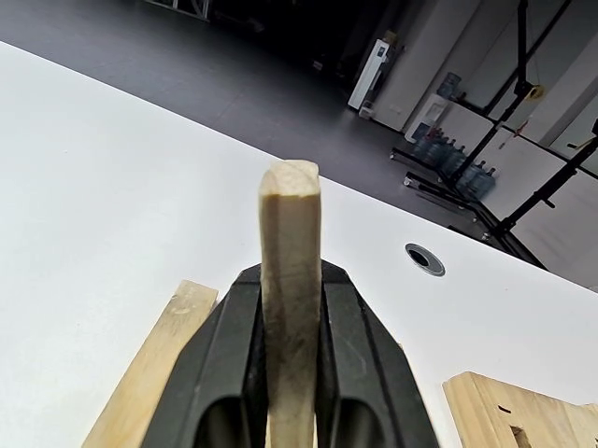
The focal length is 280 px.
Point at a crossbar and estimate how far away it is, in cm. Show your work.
Pixel: (291, 215)
Edges: (262, 303), (320, 303)
Size in the image = 320 - 262 = 58 px
Physical size ~ 1.3 cm
Depth = focal length * physical size / size in the image = 280 * 1.3 / 58 = 6.3 cm
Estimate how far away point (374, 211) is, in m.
0.427
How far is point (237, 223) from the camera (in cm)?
27.5
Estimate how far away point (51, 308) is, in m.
0.156
